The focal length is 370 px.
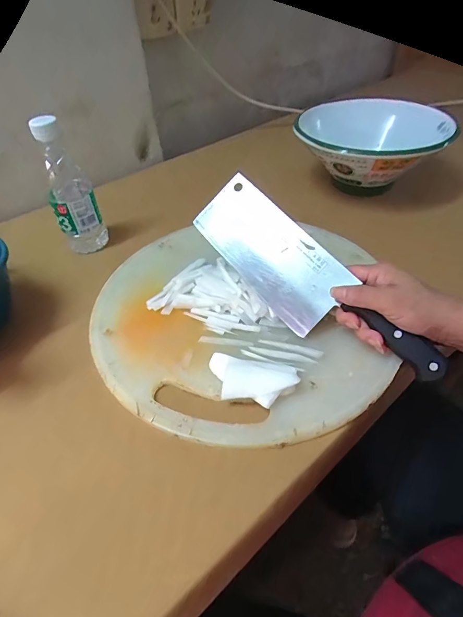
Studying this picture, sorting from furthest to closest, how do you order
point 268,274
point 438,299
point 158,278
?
point 158,278 > point 268,274 > point 438,299

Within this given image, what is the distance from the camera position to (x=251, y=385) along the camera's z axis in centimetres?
33.5

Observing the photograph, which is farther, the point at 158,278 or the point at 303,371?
the point at 158,278

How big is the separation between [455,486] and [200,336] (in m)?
0.390

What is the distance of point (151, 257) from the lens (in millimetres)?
499

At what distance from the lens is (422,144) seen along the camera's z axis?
71.8cm

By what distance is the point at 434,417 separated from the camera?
0.487 m

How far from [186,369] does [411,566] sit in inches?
10.76

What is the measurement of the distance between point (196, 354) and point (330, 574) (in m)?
0.778

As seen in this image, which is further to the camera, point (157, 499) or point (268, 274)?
point (268, 274)

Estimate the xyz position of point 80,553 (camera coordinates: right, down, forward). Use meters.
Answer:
(-0.109, 0.176, 0.265)

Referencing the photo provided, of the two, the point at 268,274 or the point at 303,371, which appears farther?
the point at 268,274

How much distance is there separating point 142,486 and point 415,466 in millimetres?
387

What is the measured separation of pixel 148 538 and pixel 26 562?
0.086 metres

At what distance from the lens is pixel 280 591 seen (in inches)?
32.35

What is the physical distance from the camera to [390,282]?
0.340 metres

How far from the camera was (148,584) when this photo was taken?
9.77 inches

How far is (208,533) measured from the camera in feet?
0.897

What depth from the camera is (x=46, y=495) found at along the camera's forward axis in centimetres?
29.9

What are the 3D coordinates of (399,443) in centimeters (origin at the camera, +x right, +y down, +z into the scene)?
(23.2, 18.6, 50.9)

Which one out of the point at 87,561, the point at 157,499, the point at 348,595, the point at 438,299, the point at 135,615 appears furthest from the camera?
the point at 348,595

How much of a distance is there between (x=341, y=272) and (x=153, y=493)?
0.264 meters

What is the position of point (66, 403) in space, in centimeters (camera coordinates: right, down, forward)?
(-15.8, 9.1, 35.4)
